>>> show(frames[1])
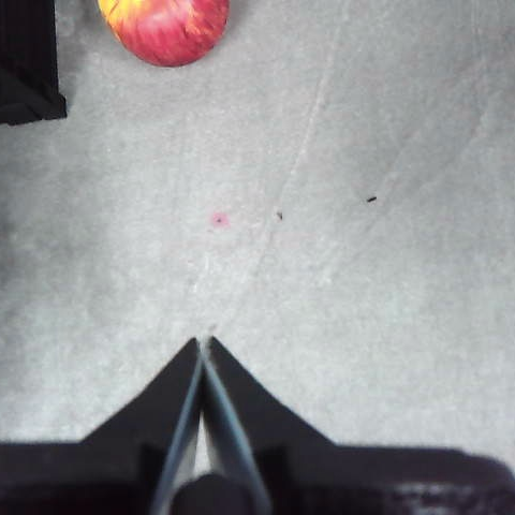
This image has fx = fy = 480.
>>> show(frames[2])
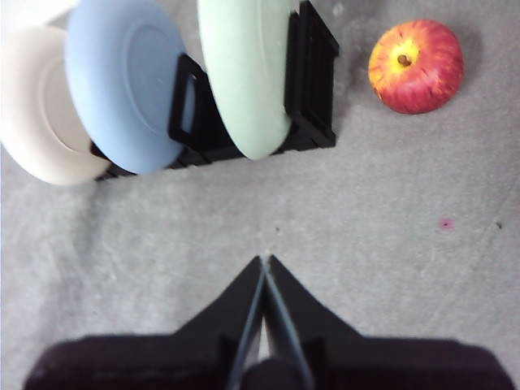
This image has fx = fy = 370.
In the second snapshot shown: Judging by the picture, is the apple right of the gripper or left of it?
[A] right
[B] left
[A]
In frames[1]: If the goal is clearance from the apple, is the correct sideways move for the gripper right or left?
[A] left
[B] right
[B]
